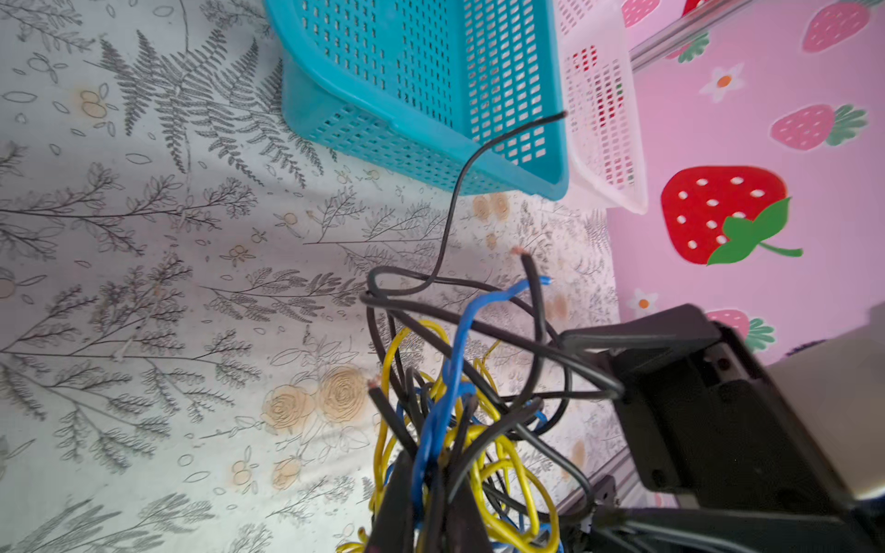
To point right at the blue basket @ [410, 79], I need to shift 1.5 centimeters to the left and 12.6 centimeters up.
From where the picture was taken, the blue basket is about 31.3 centimeters away.
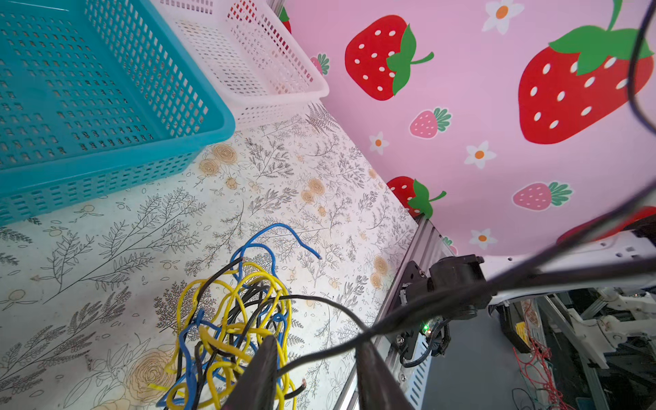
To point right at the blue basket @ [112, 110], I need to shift 27.0 centimeters to the left and 6.8 centimeters up.
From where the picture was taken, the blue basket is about 30.6 centimeters away.
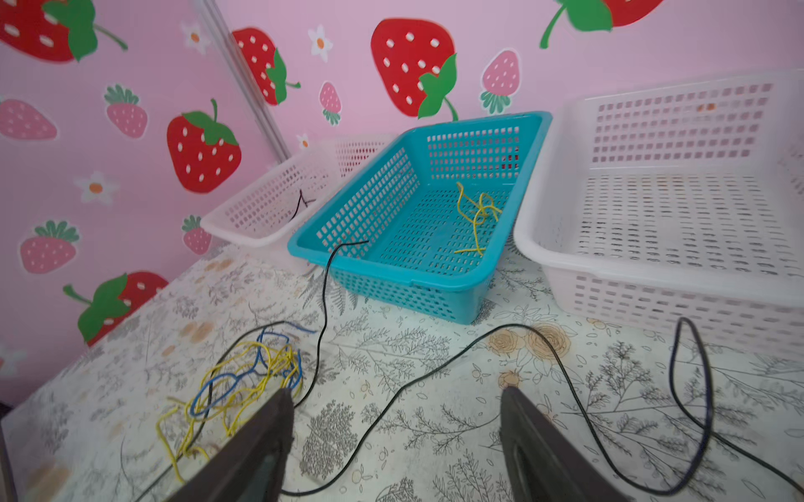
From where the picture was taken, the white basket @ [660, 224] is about 33.1 centimeters away.
